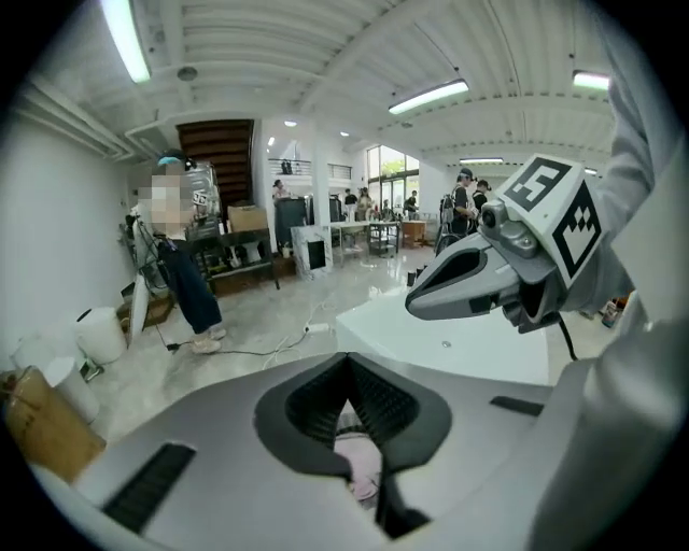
[request] How far is the spot at <309, 280> from me, looking through this camera in meters?
[reply] 2.5 metres.
[request] Quick check: how far is the spot at <270, 195> from the spot at <407, 152> in meters?
[reply] 3.7 metres.
[request] In this photo, does the spot at <379, 287> lie less than 1 metre from the point the shot was taken from? Write 1 for yes and 0 for no.
[reply] 0
[request] How far is the spot at <357, 293> from me, looking through this camera in meters?
[reply] 2.1 metres.
[request] Please report the distance between the lens and the spot at <407, 152>. [meters]
[reply] 3.6 metres.
[request] Please determine how far apart the spot at <378, 323> and the spot at <309, 280> are. [meters]
[reply] 2.0 metres.
[request] How big is the depth gap between the spot at <270, 195> and the spot at <378, 323> in meters?
[reply] 1.8 metres.
